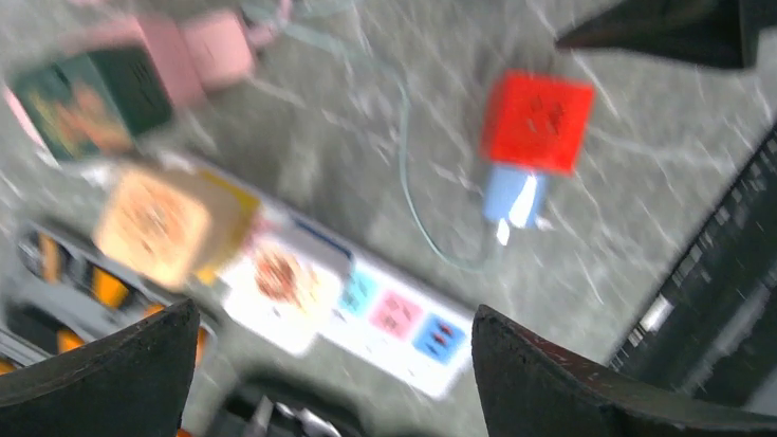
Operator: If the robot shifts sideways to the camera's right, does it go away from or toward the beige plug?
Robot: Away from.
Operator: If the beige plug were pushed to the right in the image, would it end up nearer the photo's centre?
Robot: Yes.
